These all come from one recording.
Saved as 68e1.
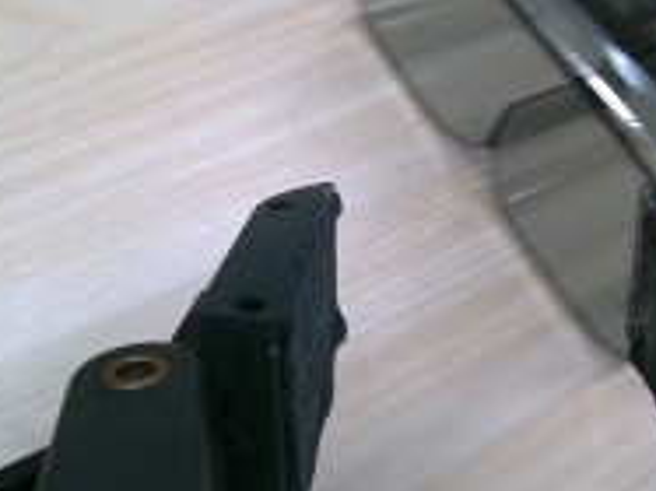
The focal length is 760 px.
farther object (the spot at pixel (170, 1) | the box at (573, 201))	the spot at pixel (170, 1)
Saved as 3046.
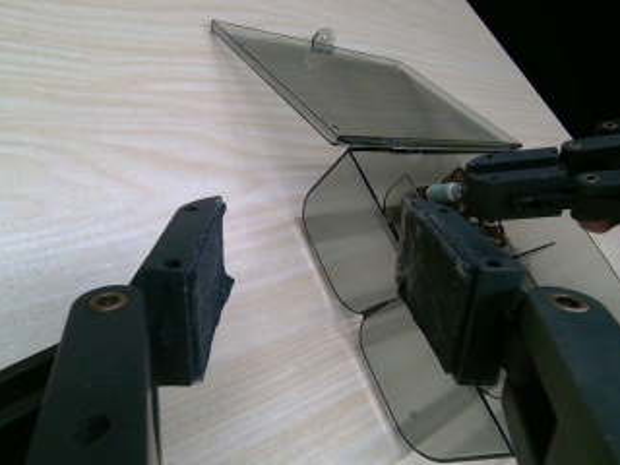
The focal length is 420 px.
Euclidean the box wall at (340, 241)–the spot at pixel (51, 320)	11.0 centimetres
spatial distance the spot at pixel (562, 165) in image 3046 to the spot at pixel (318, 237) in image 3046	11.1 centimetres
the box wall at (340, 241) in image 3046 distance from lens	18.0 centimetres
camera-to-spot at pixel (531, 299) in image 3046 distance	7.5 centimetres
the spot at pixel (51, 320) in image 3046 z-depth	12.1 centimetres
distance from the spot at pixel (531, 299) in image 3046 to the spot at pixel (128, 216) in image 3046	13.2 centimetres
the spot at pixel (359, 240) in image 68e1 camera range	16.6 centimetres
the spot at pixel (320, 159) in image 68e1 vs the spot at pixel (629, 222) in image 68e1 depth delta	3.9 centimetres
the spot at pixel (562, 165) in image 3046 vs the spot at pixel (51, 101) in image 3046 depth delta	3.3 centimetres
